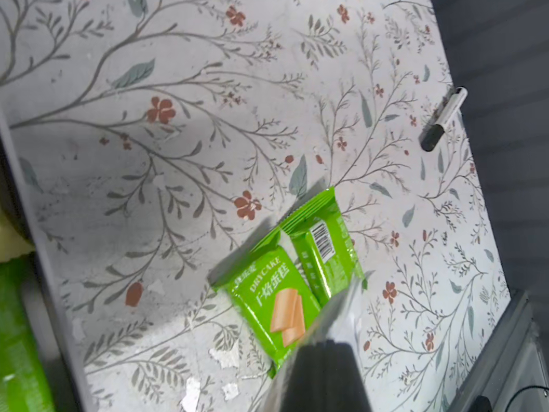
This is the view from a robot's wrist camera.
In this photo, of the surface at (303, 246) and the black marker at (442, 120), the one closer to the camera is the surface at (303, 246).
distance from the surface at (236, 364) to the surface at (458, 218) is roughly 13 inches
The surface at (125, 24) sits 8 inches from the camera.
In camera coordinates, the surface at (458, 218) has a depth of 16 inches.
